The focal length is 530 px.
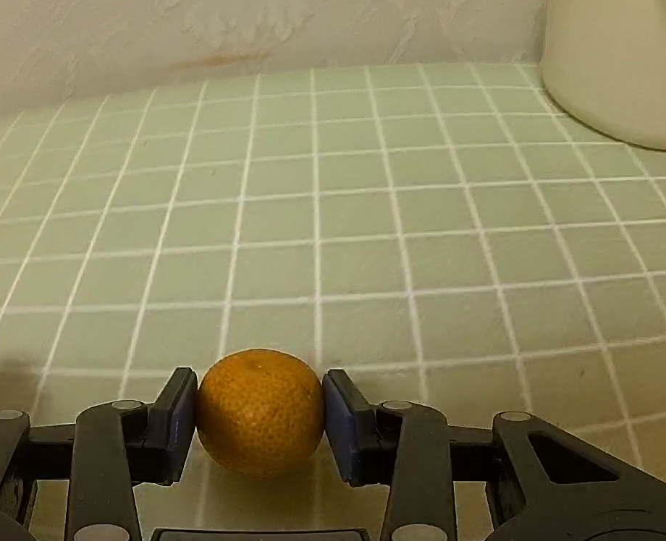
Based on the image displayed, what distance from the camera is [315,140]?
0.31 m

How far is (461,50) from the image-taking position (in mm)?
385

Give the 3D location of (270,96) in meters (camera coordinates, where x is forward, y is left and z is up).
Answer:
(0.343, 0.040, 0.115)

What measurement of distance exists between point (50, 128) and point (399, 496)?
36.7cm

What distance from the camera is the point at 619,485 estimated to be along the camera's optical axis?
67 mm

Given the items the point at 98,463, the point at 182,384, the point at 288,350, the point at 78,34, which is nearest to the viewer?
the point at 98,463

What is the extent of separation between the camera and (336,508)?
0.533 ft

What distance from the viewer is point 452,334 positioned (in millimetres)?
209

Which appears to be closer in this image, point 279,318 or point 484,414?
point 484,414

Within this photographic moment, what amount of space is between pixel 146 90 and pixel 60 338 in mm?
223

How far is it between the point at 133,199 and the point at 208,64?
159 millimetres

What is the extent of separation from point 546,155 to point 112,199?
0.24 m

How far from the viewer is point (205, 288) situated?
9.09 inches

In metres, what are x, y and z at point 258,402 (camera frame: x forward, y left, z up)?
(0.126, 0.017, -0.032)

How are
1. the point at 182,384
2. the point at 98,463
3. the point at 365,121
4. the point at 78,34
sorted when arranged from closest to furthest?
1. the point at 98,463
2. the point at 182,384
3. the point at 365,121
4. the point at 78,34

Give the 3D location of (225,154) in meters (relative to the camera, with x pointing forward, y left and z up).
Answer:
(0.302, 0.061, 0.067)

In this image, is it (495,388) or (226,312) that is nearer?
(495,388)

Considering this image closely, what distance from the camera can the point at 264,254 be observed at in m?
0.24

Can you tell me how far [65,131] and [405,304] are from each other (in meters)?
0.27

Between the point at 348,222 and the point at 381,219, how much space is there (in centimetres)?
1.6

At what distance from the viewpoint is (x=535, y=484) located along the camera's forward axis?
2.78 inches

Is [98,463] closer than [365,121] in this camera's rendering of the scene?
Yes

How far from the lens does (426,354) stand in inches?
7.98
